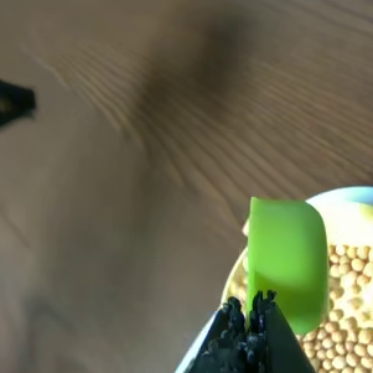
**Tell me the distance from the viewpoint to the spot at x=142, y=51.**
51.5 cm

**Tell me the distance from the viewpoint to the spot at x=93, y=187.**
47.8 cm

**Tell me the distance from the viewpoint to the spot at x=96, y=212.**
45.7 cm

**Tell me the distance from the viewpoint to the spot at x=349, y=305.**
20.6 cm

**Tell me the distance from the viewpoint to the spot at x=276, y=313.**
8.5 cm

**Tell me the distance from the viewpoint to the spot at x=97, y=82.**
55.8 cm

